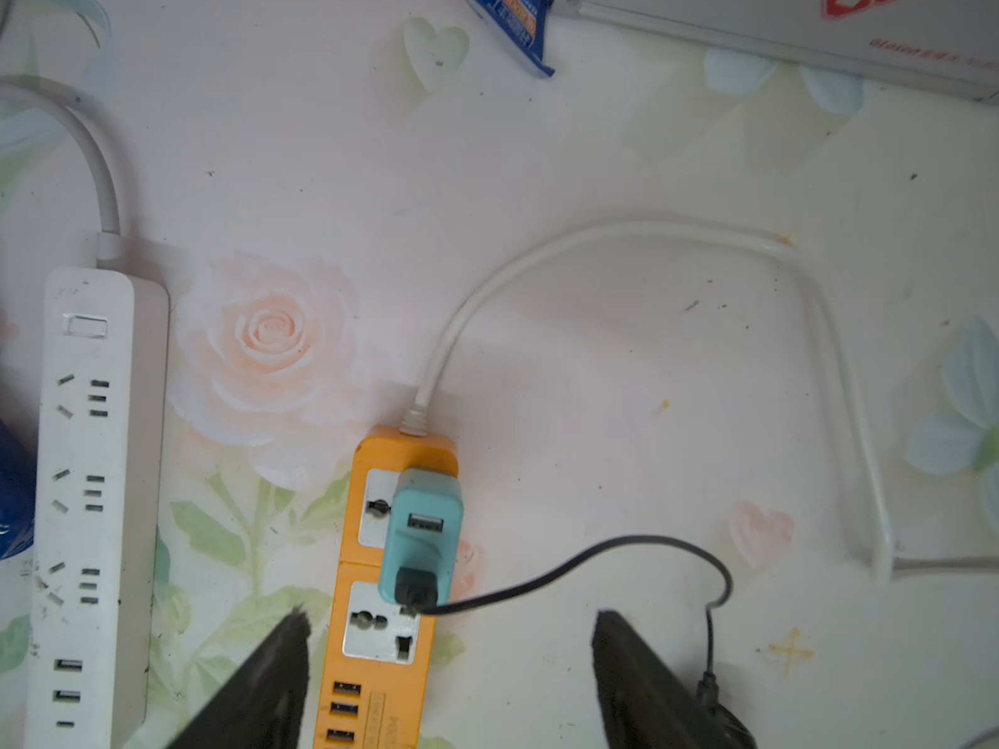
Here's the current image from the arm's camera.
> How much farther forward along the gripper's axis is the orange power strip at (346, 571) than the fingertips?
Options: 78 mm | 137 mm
78 mm
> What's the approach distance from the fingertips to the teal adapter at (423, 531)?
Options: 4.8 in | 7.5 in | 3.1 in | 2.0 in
2.0 in
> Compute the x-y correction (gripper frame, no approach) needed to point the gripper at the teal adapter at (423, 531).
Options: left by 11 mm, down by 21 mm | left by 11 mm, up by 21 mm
left by 11 mm, down by 21 mm
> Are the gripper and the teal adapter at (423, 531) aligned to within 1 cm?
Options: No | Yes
No
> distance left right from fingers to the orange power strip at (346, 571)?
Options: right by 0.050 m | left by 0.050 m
left by 0.050 m
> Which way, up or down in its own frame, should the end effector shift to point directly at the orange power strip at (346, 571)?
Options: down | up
down
